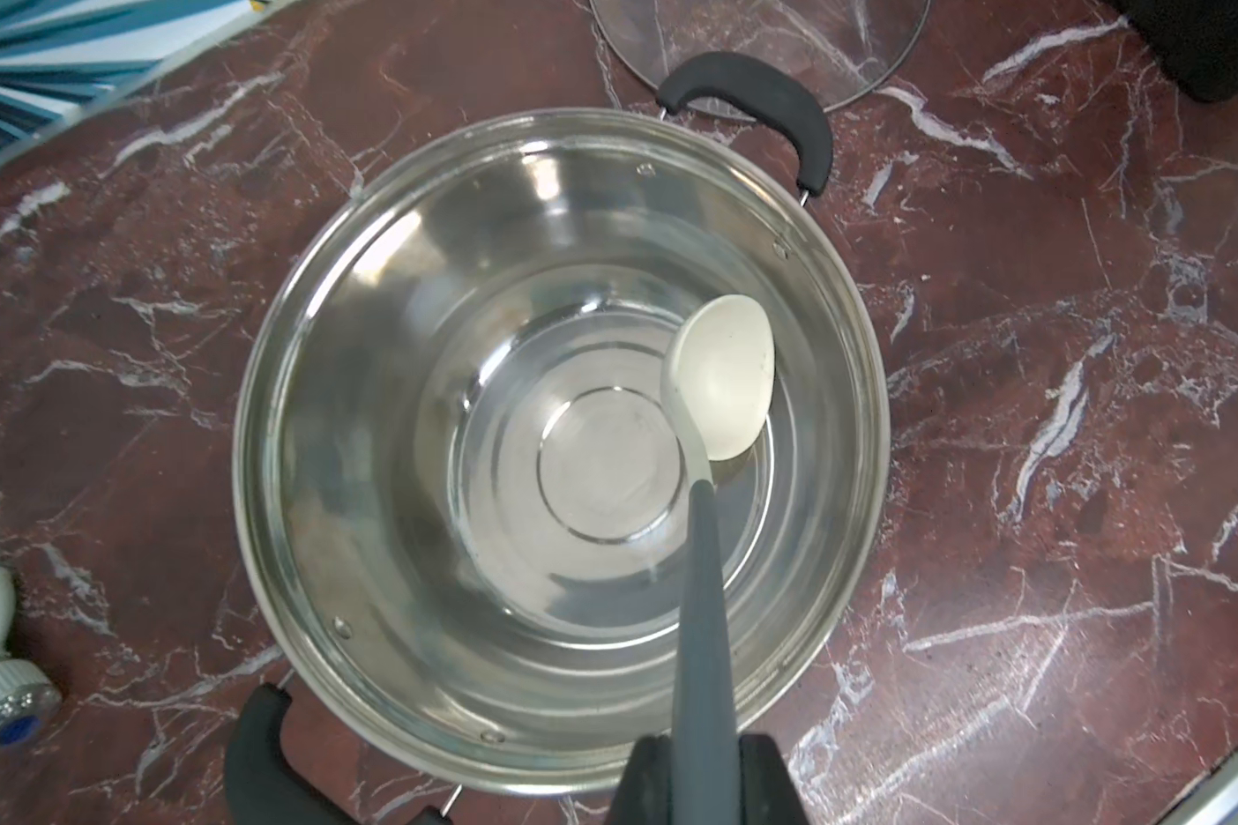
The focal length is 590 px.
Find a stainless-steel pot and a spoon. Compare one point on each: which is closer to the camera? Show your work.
Stainless-steel pot: at (458, 474), depth ≈ 33.5 cm
Spoon: at (717, 364), depth ≈ 29.6 cm
Comparison: 29.6 < 33.5
Closer: spoon
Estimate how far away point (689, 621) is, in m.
0.111
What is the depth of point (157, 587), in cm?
33.7
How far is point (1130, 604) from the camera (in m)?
0.337
